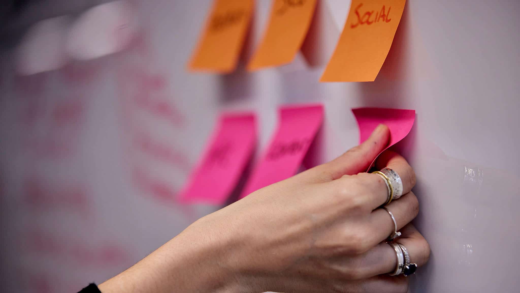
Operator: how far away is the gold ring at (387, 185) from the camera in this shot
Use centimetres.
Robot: Its depth is about 30.0 centimetres.
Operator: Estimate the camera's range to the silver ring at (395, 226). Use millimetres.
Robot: Roughly 301 millimetres from the viewpoint.
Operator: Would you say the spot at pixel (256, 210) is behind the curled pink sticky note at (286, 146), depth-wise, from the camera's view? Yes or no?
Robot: no
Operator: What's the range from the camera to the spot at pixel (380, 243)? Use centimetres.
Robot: Somewhere near 30.3 centimetres.
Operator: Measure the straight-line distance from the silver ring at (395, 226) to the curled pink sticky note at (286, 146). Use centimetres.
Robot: Just about 12.4 centimetres.
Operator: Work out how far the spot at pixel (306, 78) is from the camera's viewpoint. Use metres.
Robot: The spot at pixel (306, 78) sits about 0.405 metres away.
